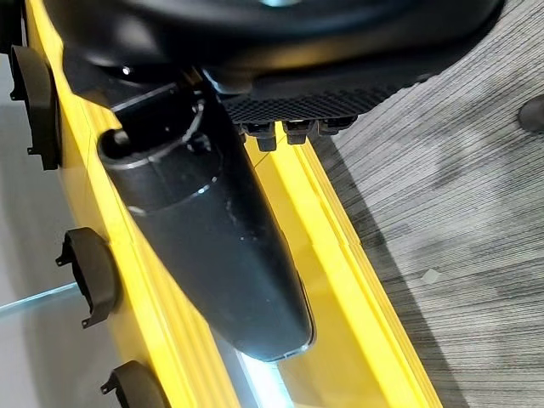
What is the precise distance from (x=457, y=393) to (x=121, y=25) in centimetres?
94.3

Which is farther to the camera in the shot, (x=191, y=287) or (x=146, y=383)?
(x=146, y=383)

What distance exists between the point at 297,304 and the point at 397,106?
0.697m

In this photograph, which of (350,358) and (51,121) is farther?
(350,358)

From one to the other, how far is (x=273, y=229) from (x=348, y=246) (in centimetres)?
53.9

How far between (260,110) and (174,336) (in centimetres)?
31.7

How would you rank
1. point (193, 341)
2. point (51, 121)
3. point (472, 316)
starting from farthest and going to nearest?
point (472, 316), point (51, 121), point (193, 341)

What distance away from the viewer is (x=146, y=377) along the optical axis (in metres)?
0.367

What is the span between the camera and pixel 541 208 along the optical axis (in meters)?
0.487

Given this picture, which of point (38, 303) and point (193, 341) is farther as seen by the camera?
point (38, 303)

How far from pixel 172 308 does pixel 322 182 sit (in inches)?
16.84

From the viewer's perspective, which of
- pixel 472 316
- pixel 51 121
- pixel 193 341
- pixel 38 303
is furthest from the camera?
pixel 38 303

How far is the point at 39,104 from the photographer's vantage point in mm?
424

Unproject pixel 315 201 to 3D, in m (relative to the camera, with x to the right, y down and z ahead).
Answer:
(0.105, -0.025, 0.611)

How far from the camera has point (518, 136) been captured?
1.614 feet

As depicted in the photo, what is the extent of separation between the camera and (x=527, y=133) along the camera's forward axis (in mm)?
483

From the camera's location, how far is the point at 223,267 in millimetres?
67

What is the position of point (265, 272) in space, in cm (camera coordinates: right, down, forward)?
(-0.2, 1.7, 7.2)

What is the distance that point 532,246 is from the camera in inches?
19.95

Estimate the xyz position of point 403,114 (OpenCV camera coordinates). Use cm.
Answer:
(32.4, -24.0, 63.3)

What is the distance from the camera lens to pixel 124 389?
0.346 meters

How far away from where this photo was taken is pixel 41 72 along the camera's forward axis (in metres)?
0.439

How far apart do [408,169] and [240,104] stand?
68.0 centimetres
